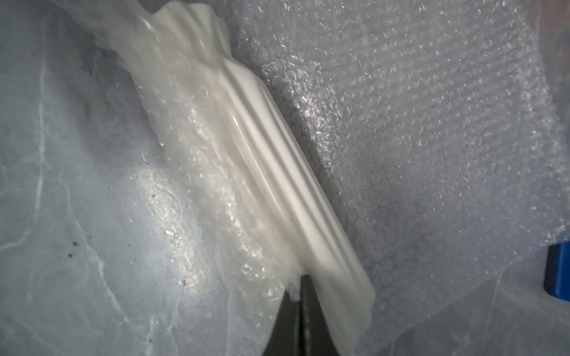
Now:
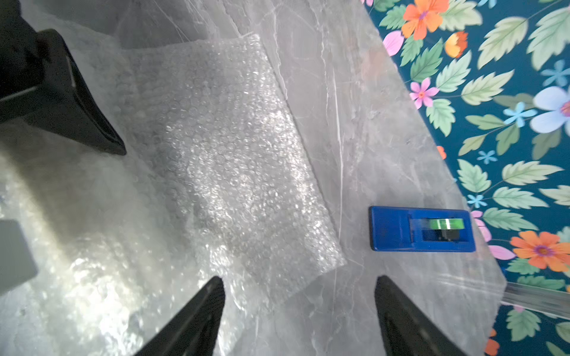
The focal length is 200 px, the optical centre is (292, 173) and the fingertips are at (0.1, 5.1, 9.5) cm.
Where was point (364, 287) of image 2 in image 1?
[524, 338]
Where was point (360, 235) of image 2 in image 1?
[531, 269]
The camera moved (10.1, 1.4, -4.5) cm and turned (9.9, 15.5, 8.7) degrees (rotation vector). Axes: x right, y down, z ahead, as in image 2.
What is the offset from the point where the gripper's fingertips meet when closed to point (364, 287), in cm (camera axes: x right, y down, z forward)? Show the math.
In image 1: (524, 338)
Lens distortion: small
Corrected for the turn = (524, 338) rotated by (-9.9, -15.5, -8.7) degrees = (465, 321)
Shift in x = 465 − 364 = 101 px
Pixels from centre = 465 − 292 = 173 px
Depth = (focal length × move right − pixels from centre × move ahead) / shift = (200 × 10.1 − 173 × (-4.5)) / 101 = (2020 − (-778.5)) / 101 = 2798.5 / 101 = 27.7 cm
Right of the camera ≈ 10.0 cm
Down from the camera ≈ 14.7 cm
From the fingertips = (right, down, depth) − fingertips = (10.0, 14.7, 27.7) − (0.1, 5.1, 9.5) = (9.9, 9.6, 18.2) cm
Between the fingers? no
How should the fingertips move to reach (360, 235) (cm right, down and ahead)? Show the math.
In image 1: (531, 269)
Lens distortion: small
Corrected for the turn = (531, 269) rotated by (-9.9, -15.5, -8.7) degrees = (452, 257)
Shift in x = 452 − 360 = 92 px
Pixels from centre = 452 − 292 = 160 px
Depth = (focal length × move right − pixels from centre × move ahead) / shift = (200 × 10.1 − 160 × (-4.5)) / 92 = (2020 − (-720)) / 92 = 2740 / 92 = 29.8 cm
Right of the camera ≈ 10.1 cm
Down from the camera ≈ 8.6 cm
From the fingertips = (right, down, depth) − fingertips = (10.1, 8.6, 29.8) − (0.1, 5.1, 9.5) = (10.0, 3.5, 20.3) cm
Between the fingers? no
